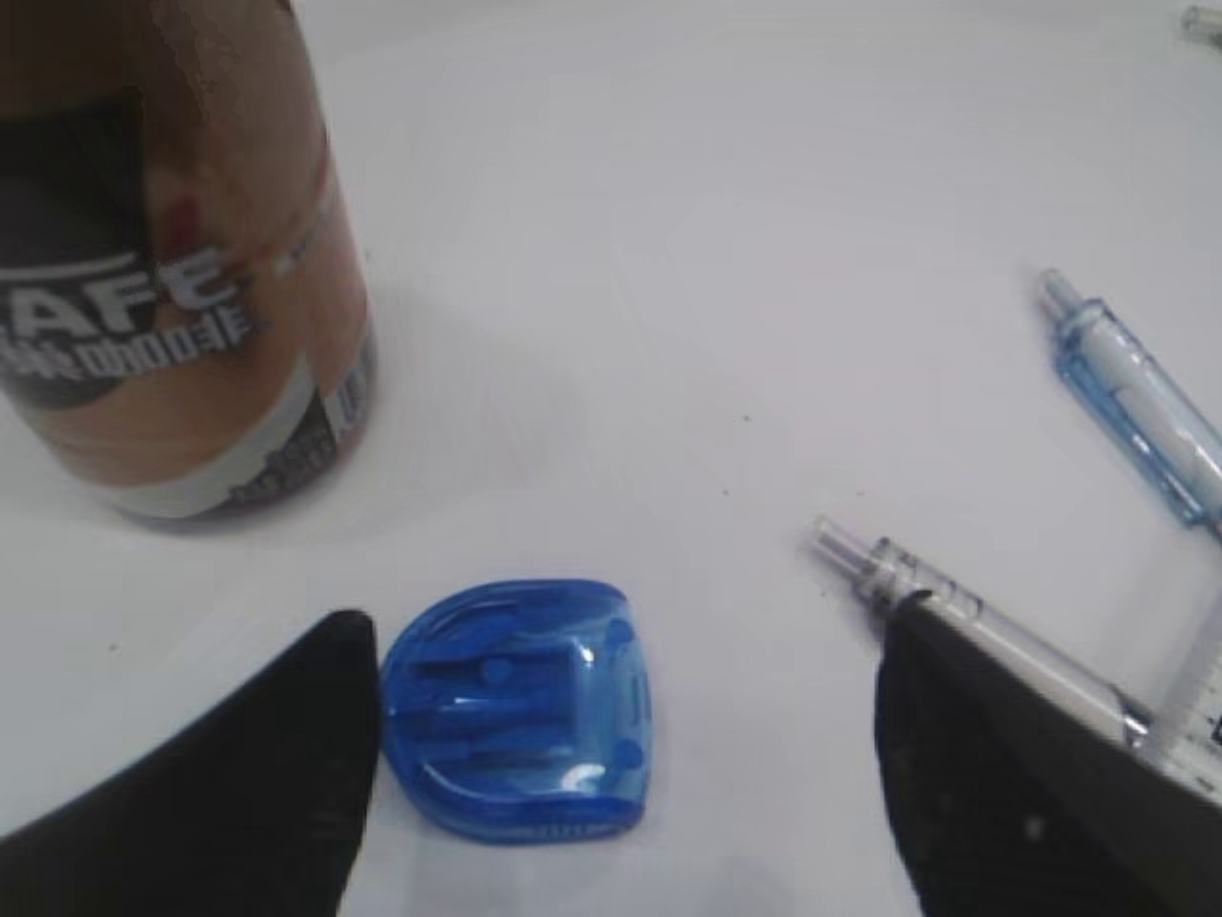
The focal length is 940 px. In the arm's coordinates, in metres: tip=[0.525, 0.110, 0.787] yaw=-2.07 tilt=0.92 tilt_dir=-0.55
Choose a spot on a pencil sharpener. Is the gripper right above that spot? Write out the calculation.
Pencil sharpener: pixel (516, 707)
Going straight down, the gripper lands at: (615, 718)
Error right in the image ≈ -0.015 m
Error up in the image ≈ 0.001 m
Image right, in the arm's axes = (cos(yaw), sin(yaw)) = (cos(-2.07), sin(-2.07)) = (-0.479, -0.878)
Image up, in the arm's axes = (-sin(yaw), cos(yaw)) = (0.878, -0.479)
Move = error right × image right + error up × image up = -0.015 × (-0.479, -0.878) + 0.001 × (0.878, -0.479) = (0.008, 0.013) m
Target = tip + move = (0.525, 0.110) + (0.008, 0.013) = (0.533, 0.123) m
Distance to move = √(0.008² + 0.013²) = 0.015 m
Lined up (within 0.02 m)? 0.015 < 0.02, so yes
